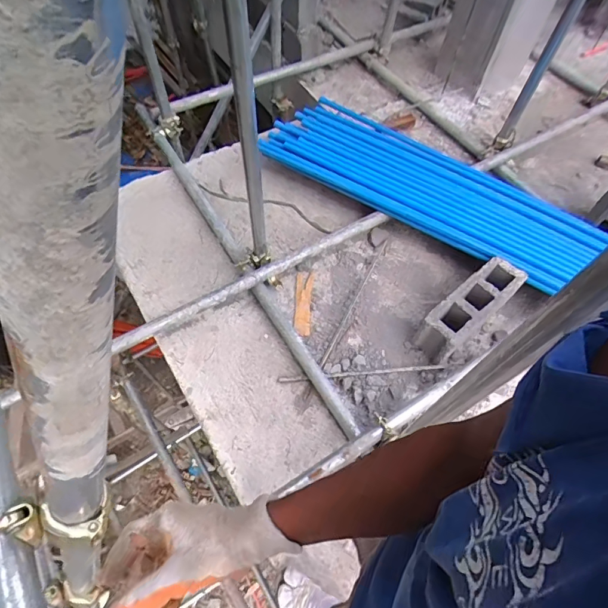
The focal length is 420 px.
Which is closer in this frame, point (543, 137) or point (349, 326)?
point (349, 326)

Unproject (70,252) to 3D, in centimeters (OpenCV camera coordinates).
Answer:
(-8.2, -1.8, 14.8)

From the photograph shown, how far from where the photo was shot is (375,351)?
1426 millimetres

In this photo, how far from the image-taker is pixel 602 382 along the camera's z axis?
204 mm

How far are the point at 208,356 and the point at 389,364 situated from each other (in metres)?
0.603

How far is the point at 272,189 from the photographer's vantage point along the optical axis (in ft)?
5.575

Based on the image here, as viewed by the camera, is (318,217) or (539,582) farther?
(318,217)

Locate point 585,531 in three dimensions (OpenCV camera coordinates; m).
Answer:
(0.124, 0.100, 0.185)

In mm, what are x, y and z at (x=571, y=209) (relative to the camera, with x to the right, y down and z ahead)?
(1308, -462, 2050)

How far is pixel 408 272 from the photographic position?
5.204 feet

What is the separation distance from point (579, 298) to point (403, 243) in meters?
1.211

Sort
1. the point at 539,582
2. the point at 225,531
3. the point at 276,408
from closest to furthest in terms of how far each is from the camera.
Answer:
the point at 539,582, the point at 225,531, the point at 276,408

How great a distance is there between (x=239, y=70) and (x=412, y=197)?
86.6 cm

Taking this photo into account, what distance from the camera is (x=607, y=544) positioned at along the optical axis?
0.169 m

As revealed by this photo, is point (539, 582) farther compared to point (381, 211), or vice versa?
point (381, 211)

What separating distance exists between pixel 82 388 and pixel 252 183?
42.21 inches

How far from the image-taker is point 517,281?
1.419 metres

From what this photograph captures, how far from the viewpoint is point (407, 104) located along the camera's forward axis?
1924mm

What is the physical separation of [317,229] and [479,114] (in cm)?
108.6

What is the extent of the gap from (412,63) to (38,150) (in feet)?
8.101

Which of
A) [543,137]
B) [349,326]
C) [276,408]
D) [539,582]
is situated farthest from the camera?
[543,137]

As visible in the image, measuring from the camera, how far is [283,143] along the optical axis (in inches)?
64.22

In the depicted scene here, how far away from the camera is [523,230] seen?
1471 mm
